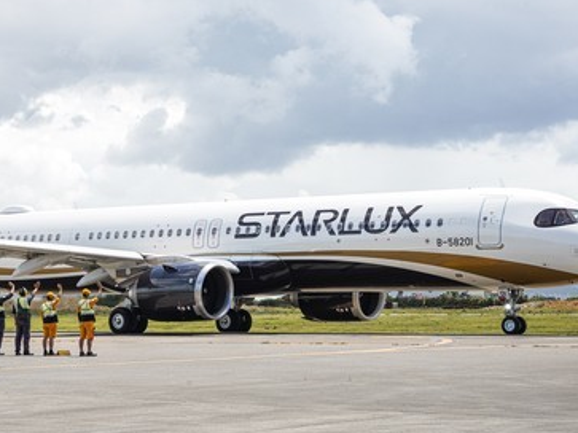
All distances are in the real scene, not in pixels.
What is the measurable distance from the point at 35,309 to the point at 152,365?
45004 millimetres

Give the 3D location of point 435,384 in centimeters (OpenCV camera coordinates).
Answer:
(210, 241, 1859)

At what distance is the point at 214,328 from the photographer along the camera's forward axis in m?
47.8

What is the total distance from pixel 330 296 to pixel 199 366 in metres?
20.5

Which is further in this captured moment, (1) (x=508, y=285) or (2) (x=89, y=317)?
(1) (x=508, y=285)

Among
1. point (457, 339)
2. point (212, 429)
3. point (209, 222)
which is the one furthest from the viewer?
point (209, 222)

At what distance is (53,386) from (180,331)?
82.5ft

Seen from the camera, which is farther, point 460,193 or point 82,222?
point 82,222

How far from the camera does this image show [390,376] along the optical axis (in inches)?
792

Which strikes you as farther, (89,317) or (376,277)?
(376,277)

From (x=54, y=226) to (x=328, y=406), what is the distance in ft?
111

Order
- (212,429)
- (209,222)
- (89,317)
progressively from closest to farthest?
(212,429) → (89,317) → (209,222)

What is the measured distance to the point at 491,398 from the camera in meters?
16.3

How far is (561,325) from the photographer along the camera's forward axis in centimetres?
4648

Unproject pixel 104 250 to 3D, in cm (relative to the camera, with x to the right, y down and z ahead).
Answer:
(-604, 112, 4182)

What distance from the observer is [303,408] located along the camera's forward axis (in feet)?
49.6

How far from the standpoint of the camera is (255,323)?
54717 mm

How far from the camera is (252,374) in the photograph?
20.9m

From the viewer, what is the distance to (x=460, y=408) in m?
15.1

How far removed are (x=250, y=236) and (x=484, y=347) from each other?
1367 centimetres

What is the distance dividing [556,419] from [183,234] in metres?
30.3

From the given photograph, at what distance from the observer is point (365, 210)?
38.8m

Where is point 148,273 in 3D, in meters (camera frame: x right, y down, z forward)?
(-4.36, 1.76, 39.87)
